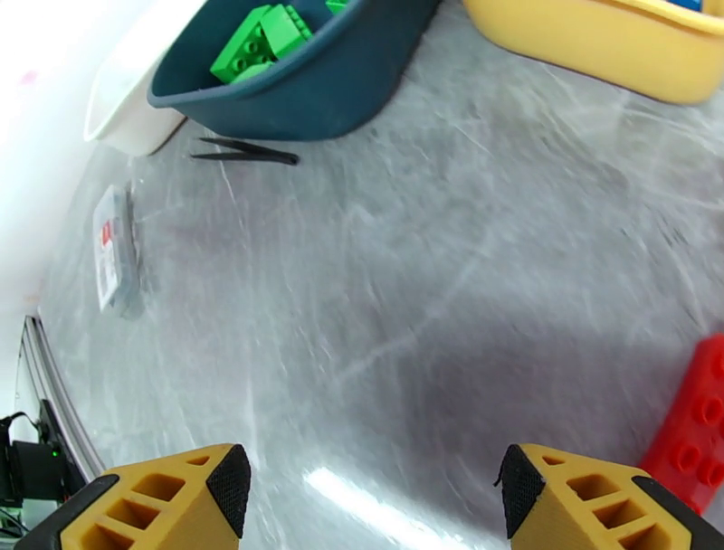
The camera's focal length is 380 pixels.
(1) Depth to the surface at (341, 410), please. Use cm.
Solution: 14.9 cm.
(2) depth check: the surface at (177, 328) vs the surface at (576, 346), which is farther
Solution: The surface at (177, 328).
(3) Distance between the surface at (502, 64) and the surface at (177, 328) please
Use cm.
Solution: 23.0 cm.
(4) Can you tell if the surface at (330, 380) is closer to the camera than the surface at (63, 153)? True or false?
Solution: True.
